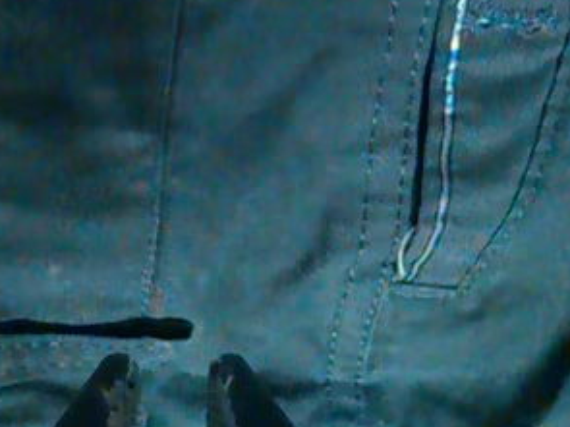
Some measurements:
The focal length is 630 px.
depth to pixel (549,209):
7.3 inches
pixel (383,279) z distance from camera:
6.8 inches
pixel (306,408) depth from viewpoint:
7.1 inches
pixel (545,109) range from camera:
6.9 inches
